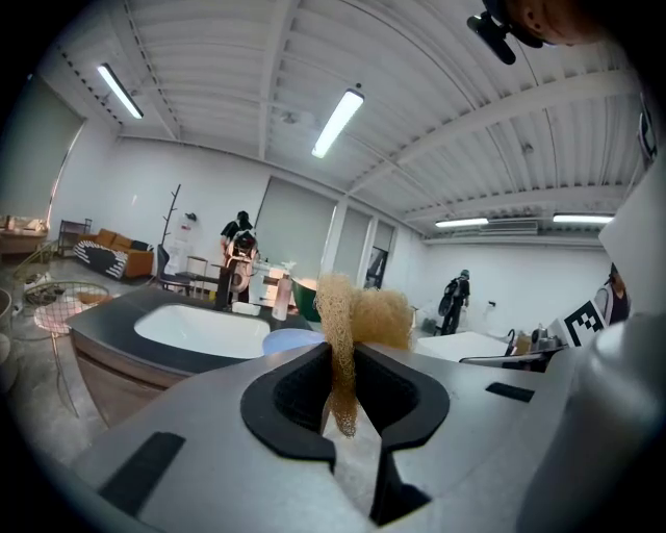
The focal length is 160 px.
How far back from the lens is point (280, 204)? Its depth is about 118.4 in.
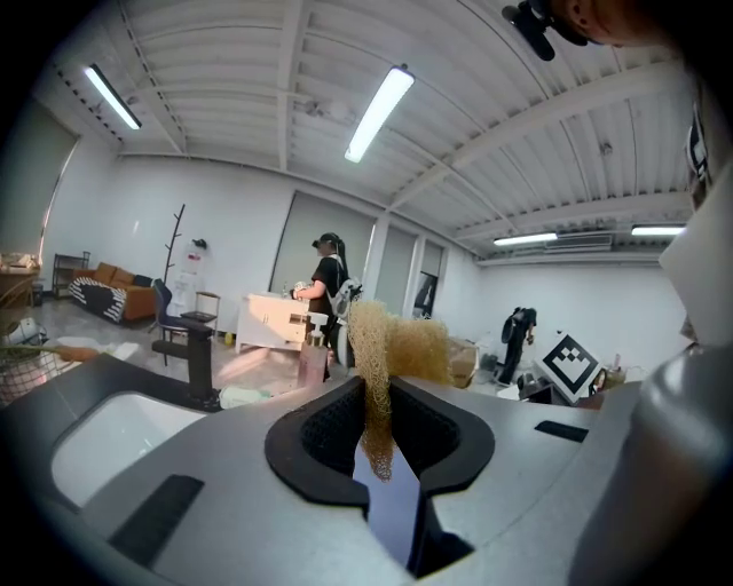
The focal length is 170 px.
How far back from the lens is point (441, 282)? Its depth is about 151.0 in.
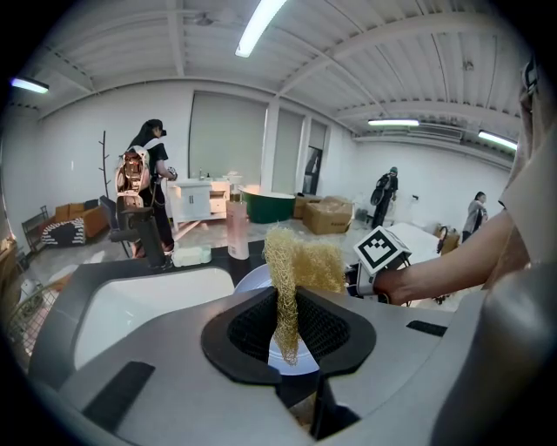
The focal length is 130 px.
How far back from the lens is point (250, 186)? Its depth is about 113.4 in.
